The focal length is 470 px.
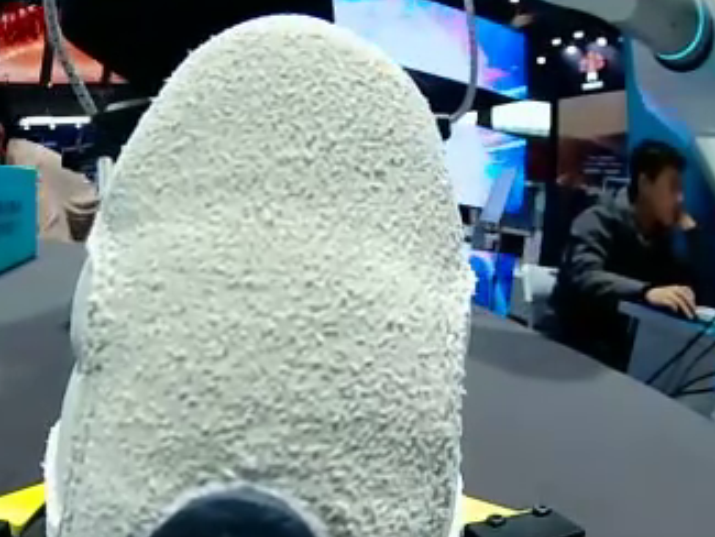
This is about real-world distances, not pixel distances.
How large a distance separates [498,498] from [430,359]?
139 millimetres

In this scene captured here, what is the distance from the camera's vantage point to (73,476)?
2.07 inches

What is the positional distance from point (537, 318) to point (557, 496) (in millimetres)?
1635

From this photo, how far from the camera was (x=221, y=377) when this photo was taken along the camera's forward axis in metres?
0.058

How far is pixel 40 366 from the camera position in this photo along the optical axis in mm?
227

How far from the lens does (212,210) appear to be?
6.4 cm

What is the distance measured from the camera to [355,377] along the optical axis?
6.1 cm

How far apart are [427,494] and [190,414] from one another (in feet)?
0.117

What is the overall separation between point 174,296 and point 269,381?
1.7cm

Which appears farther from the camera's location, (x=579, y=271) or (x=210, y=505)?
(x=579, y=271)

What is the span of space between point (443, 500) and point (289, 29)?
7.9 cm

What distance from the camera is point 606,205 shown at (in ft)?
4.556

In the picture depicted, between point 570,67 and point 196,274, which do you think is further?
point 570,67

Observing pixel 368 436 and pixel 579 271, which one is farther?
pixel 579 271

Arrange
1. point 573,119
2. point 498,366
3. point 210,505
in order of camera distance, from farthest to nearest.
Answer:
point 573,119 > point 498,366 > point 210,505

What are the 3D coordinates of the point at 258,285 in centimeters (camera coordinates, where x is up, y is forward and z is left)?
(-0.2, 6.2, 1.3)

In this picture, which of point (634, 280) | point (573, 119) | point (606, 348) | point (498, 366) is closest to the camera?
point (498, 366)

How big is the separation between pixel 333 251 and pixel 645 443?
0.871 feet

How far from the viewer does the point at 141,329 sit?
2.27 inches

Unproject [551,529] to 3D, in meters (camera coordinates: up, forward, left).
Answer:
(-0.046, 0.072, -0.039)

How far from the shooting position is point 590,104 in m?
3.877

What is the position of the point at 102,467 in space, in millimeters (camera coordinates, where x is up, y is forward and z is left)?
(-27, 52, 34)

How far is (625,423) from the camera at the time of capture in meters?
0.259
